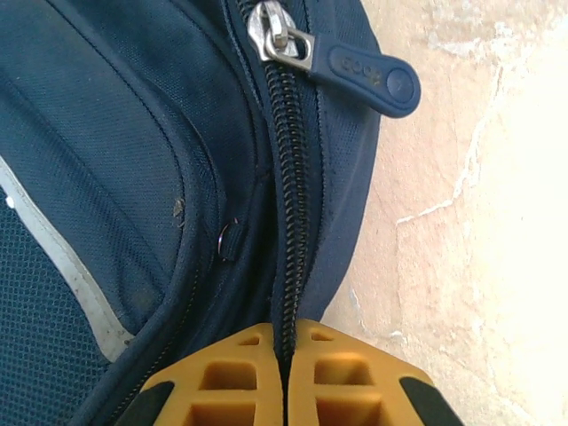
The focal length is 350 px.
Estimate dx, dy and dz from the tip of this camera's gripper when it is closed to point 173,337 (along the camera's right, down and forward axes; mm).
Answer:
(-31, 1, 2)

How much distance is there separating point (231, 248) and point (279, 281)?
1.16 inches

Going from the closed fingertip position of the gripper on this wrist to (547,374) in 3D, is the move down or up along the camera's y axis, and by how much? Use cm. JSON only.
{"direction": "down", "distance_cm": 2.4}

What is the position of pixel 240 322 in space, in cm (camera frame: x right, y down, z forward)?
(-1.2, 3.4, 10.4)

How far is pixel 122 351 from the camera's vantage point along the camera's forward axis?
0.10 meters

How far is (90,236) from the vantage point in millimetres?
105

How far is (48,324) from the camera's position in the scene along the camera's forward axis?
10.0 centimetres

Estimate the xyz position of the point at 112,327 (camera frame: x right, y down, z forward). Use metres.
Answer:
(-0.048, 0.034, 0.098)

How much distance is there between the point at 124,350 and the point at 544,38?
19.0 cm

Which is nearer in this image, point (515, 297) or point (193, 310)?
point (193, 310)

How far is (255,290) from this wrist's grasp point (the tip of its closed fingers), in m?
0.01

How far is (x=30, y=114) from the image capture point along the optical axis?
11.4cm

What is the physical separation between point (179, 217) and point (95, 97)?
0.05 m

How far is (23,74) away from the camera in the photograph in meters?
0.12

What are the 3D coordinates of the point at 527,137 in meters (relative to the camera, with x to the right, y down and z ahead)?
(0.097, -0.029, 0.135)

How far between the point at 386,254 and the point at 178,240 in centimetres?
8.4

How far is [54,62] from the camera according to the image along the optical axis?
11.7 centimetres

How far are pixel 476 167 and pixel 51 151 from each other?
0.16 m

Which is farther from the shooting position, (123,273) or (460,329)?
(460,329)

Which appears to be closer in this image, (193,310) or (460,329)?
(193,310)

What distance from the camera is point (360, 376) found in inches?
2.74

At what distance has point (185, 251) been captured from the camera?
98mm

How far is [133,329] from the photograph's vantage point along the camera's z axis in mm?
98

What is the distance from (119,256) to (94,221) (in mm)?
14

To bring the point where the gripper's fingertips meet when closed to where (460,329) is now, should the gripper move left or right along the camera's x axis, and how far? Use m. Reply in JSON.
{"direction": "right", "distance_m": 0.068}
